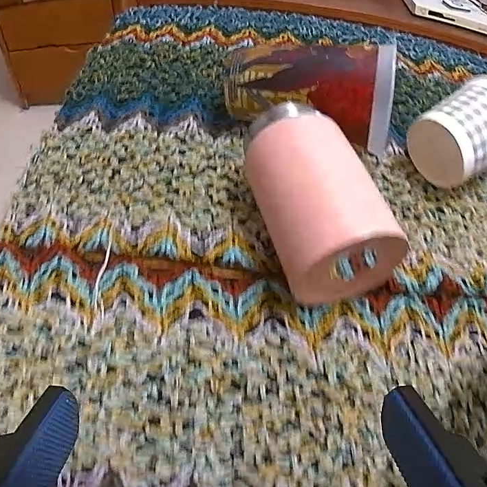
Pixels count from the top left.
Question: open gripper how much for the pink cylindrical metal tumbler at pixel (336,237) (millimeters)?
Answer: Around 60 millimeters, I'd say.

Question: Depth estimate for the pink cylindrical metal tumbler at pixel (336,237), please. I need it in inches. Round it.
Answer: Close to 7 inches.

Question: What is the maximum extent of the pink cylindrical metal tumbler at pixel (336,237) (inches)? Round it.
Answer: Looks like 5 inches.

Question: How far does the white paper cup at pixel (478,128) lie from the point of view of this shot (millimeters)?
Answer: About 235 millimeters from the camera.

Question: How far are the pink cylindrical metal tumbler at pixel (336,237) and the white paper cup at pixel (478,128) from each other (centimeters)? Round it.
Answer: They're about 15 centimeters apart.

